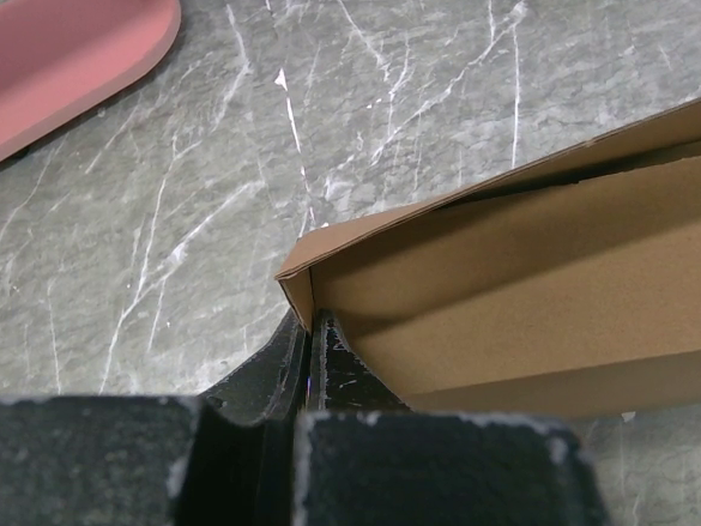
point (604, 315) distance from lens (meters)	0.16
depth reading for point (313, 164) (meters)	0.40
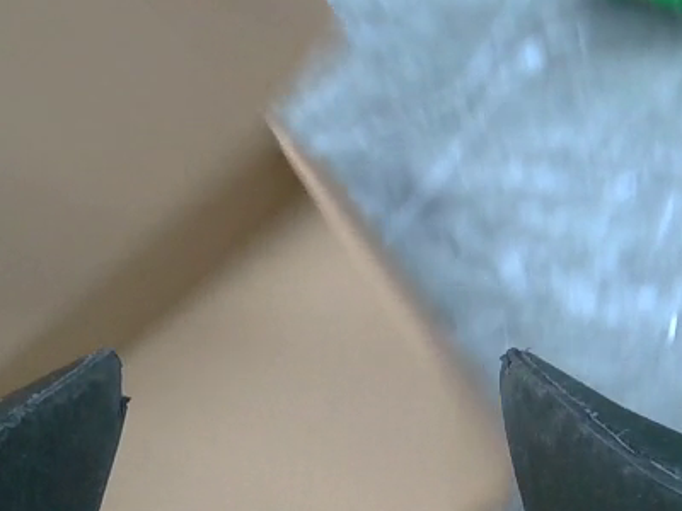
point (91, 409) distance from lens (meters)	0.13
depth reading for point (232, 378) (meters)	0.36
